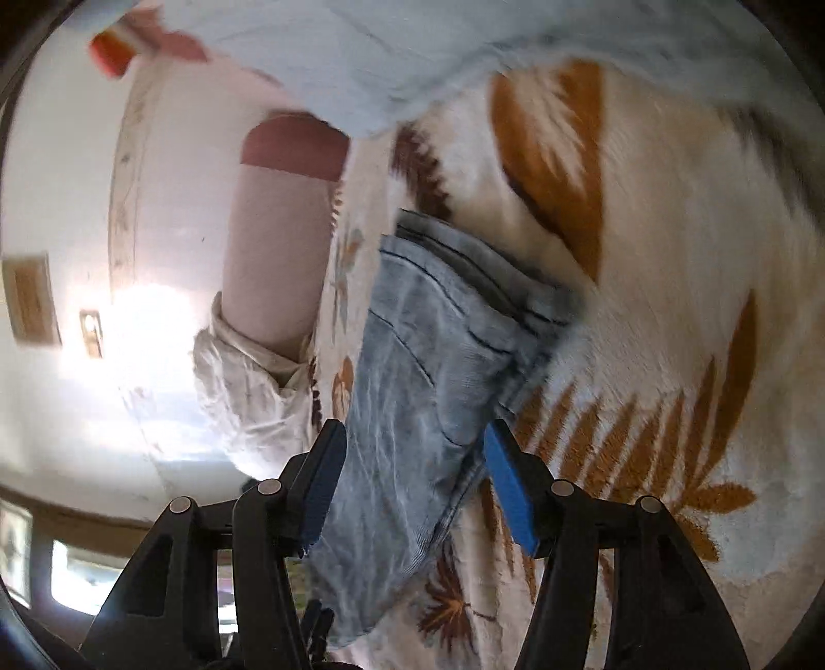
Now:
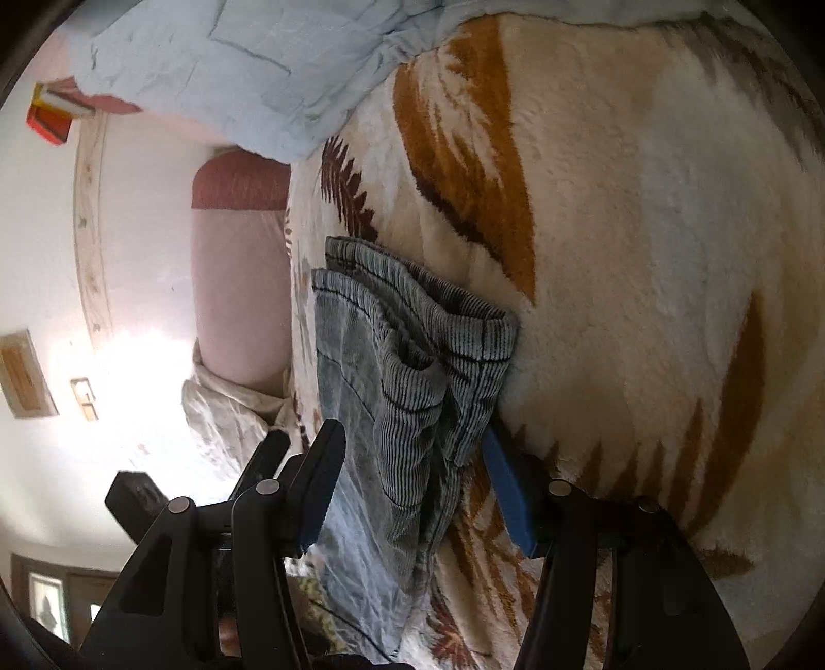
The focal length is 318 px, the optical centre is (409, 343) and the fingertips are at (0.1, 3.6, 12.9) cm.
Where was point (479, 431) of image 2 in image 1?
[537, 382]
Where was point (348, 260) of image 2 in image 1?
[417, 232]
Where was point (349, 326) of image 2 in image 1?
[413, 289]
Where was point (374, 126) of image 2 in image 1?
[463, 121]
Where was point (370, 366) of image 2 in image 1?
[429, 326]
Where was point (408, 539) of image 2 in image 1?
[447, 484]
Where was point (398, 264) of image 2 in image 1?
[475, 240]
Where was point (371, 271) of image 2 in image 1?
[443, 243]
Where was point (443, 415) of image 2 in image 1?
[511, 366]
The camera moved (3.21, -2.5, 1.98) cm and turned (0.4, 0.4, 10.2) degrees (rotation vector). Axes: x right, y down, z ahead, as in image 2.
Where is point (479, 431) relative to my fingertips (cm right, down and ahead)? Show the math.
In image 1: (537, 382)
Lens distortion: small
Without the rotation = (537, 382) rotated by (-0.4, -0.4, -10.2) degrees = (540, 361)
Shift in y = 361 - 431 = -70 px
Pixels from centre = 361 - 343 = 18 px
Depth = (focal length × move down - pixels from centre × move ahead) / shift = (318 × (-2.5) - 18 × 1.98) / (-70) = (-795 - 35.64) / (-70) = -830.64 / (-70) = 11.9 cm
Right of the camera = (x - centre x) × depth / focal length = (479 - 409) × 11.9 / 318 = 2.6 cm
Down from the camera = (y - centre y) × depth / focal length = (431 - 343) × 11.9 / 318 = 3.3 cm
From the fingertips = (right, down, depth) - fingertips = (2.6, 3.3, 11.9) - (0.1, 3.6, 12.9) = (2.5, -0.3, -1.0) cm
Between the fingers? maybe
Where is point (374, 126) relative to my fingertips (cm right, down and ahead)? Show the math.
In image 1: (463, 121)
Lens distortion: too large to triangulate
Estimated depth ≈ 18.1 cm
Right of the camera ≈ -2.4 cm
Down from the camera ≈ -15.1 cm
From the fingertips = (right, down, depth) - fingertips = (-2.4, -15.1, 18.1) - (0.1, 3.6, 12.9) = (-2.5, -18.7, 5.2) cm
Between the fingers? no
